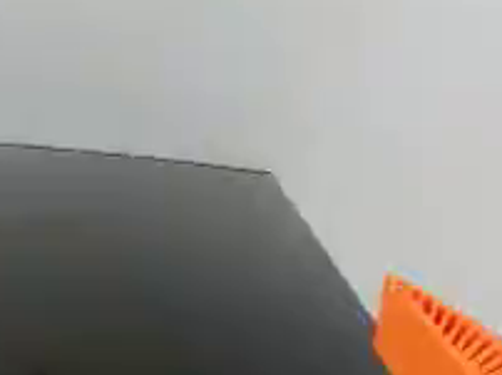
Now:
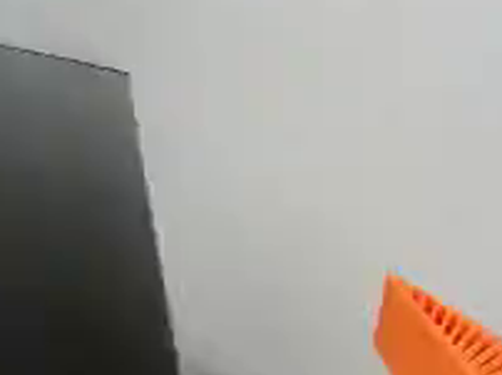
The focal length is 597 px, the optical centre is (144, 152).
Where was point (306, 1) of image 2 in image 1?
[443, 136]
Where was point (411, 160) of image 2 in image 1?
out of view
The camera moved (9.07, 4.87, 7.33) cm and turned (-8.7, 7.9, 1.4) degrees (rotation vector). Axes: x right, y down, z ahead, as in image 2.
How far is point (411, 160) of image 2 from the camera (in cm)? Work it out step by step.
In image 1: out of view, so can't triangulate
Depth ≈ 99.9 cm
